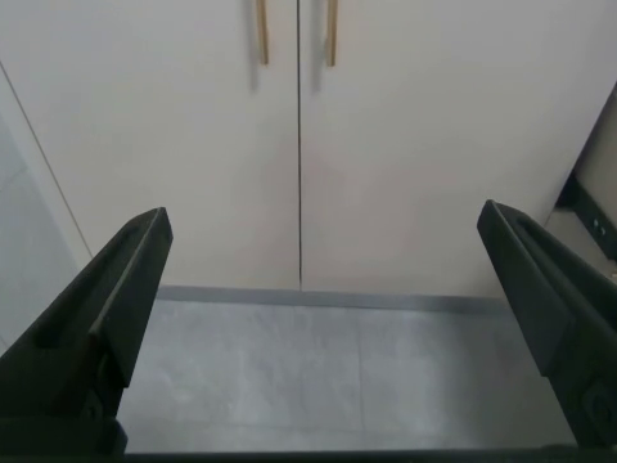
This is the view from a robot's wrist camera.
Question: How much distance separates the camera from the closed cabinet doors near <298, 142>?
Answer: 60.6 centimetres.

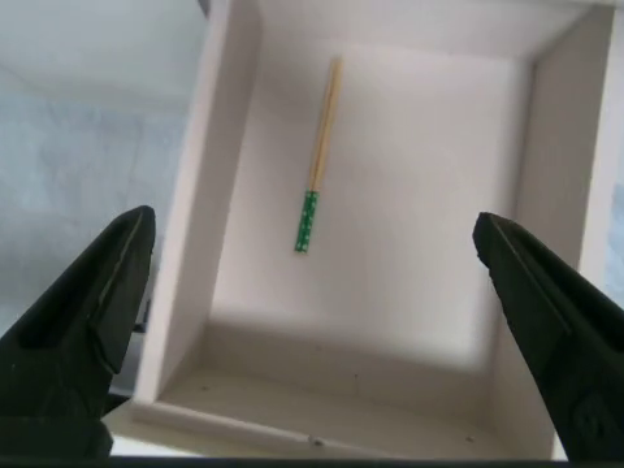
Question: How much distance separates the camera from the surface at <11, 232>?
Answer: 89.3 centimetres.

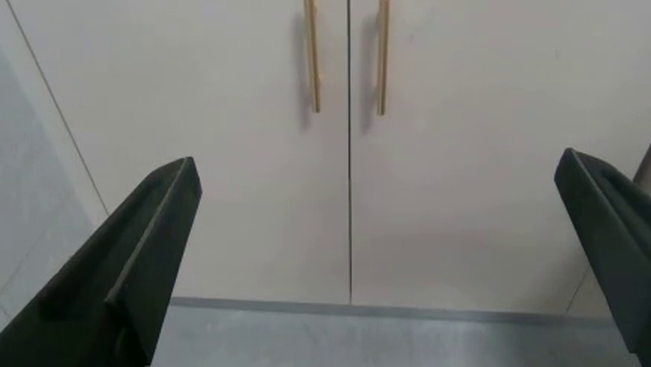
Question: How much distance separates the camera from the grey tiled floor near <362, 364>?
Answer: 94.1 centimetres.

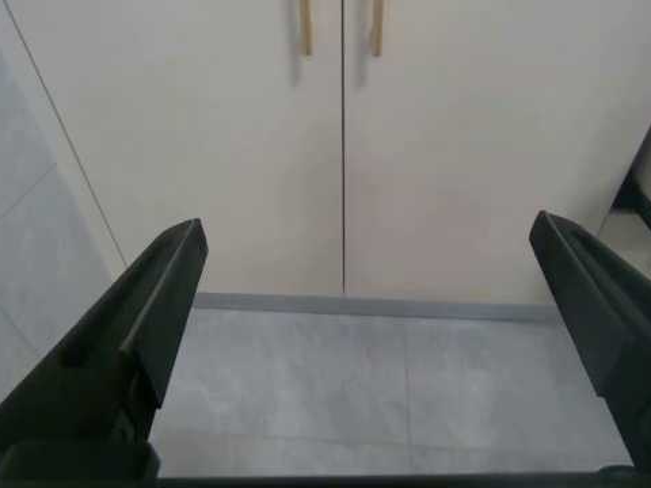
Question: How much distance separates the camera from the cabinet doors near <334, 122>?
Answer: 59.3 centimetres.

